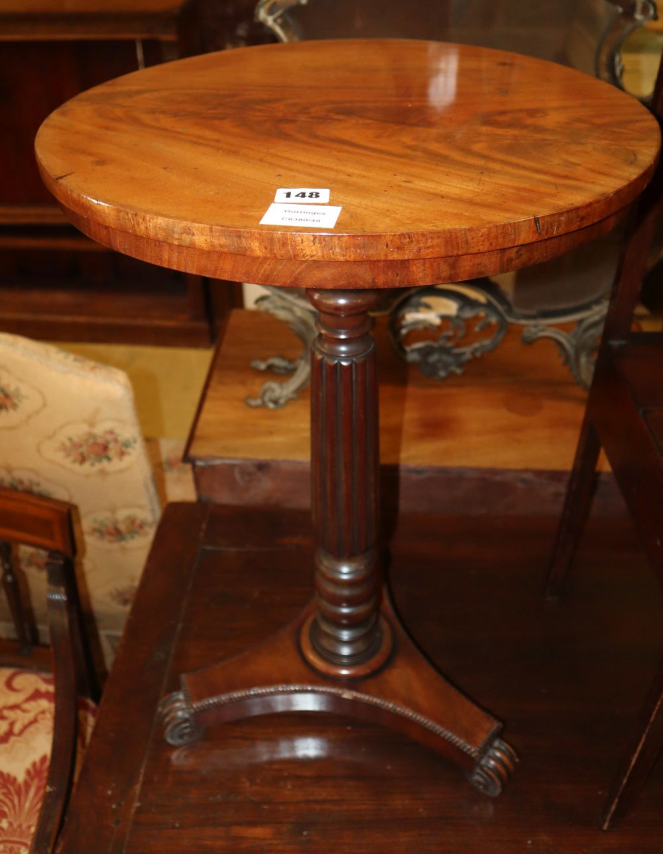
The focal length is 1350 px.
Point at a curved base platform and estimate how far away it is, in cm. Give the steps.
Pixel: (354, 697)
Edges: (182, 677), (500, 726)
Span in pixels = sqrt((500 - 182)^2 + (726 - 677)^2) = 322 px
True span: about 33.7 cm
Depth = focal length * true span / span in pixels = 1350 * 33.7 / 322 = 141.3 cm
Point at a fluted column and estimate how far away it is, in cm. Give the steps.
Pixel: (343, 485)
Edges: (343, 290), (347, 673)
Span in pixels = sqrt((347 - 343)^2 + (673 - 290)^2) = 383 px
True span: about 37.0 cm
Depth = focal length * true span / span in pixels = 1350 * 37.0 / 383 = 130.4 cm
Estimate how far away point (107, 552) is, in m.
1.609
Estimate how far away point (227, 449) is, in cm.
170.2
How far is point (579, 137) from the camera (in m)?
1.165
